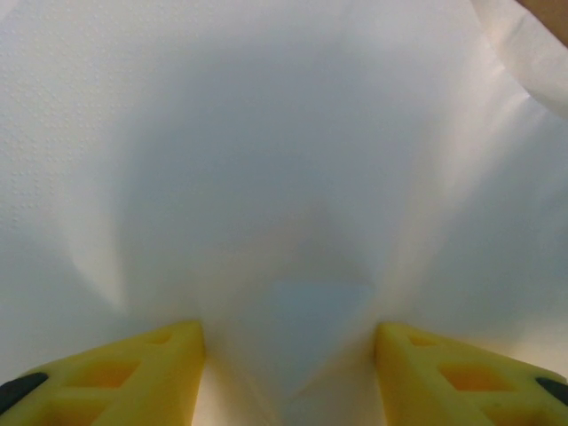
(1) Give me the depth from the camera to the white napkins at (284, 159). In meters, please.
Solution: 0.084
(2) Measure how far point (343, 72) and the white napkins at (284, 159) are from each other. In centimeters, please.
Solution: 2.6
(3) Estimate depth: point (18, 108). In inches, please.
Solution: 3.2
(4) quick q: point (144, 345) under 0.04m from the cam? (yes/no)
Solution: no
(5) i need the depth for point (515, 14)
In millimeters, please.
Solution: 82
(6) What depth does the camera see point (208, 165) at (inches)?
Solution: 3.3
